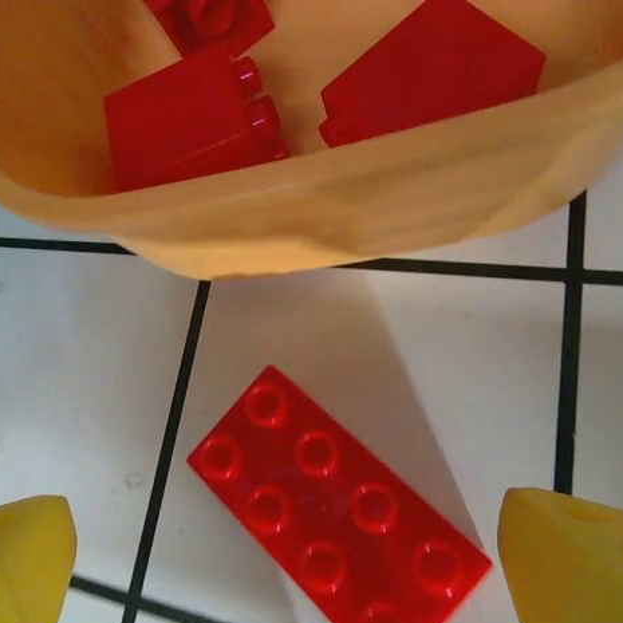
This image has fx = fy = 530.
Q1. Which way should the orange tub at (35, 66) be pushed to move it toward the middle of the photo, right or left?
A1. Right.

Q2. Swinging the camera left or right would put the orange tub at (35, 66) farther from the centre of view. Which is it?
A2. Right.

